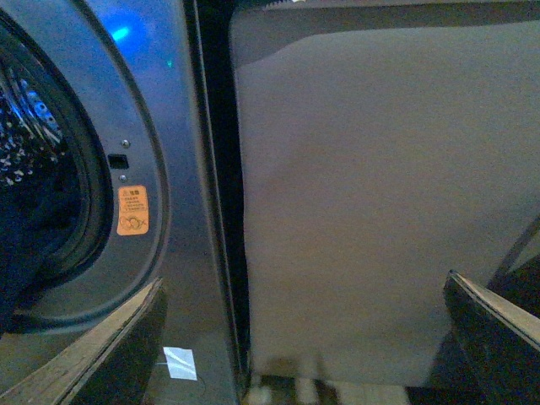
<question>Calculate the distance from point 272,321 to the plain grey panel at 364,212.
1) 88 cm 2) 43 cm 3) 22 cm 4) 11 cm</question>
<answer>3) 22 cm</answer>
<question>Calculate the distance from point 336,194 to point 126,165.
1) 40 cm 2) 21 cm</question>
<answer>2) 21 cm</answer>
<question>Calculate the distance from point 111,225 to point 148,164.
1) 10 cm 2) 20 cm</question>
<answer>1) 10 cm</answer>
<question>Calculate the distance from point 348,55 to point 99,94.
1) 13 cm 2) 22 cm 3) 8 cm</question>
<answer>2) 22 cm</answer>
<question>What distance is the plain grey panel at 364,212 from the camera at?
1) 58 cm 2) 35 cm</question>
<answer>2) 35 cm</answer>
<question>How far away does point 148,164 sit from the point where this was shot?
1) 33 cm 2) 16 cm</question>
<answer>1) 33 cm</answer>
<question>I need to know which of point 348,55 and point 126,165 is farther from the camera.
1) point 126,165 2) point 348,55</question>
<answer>1) point 126,165</answer>
